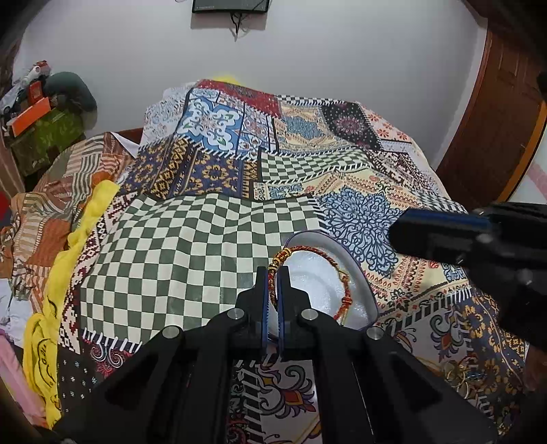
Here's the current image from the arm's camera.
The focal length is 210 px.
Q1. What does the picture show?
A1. A black gripper with a beaded loop at its tips in front of a pale oval dish on a patchwork bedspread.

Q2. So how far is the patchwork-patterned cotton bedspread at (218, 239) from the spot at pixel (431, 279) (cm)? Digits only.
A2. 22

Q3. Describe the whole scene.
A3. A bed or similar surface covered with a patchwork-patterned cloth stands against a plain pale wall, with a wooden door at the right and a pile of assorted items at the left. Black gripper parts reach into the view, and a beaded ring-shaped item is at the gripper's tips. Behind it is a pale oval dish-like object resting on the cloth.

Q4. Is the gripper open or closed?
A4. Closed, or nearly so

Q5. Depth of the spot at pixel (383, 220) from the viewer (cm)? Digits only.
A5. 23

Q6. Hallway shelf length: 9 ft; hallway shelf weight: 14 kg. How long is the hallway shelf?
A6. The hallway shelf is 9 ft long.

Q7. From where this photo was taken, how far away is the spot at pixel (431, 279) (cm)? Digits only.
A7. 16

Q8. How far into the scene is the patchwork-patterned cotton bedspread at (218, 239), counting from the camera (cm)? Digits only.
A8. 20

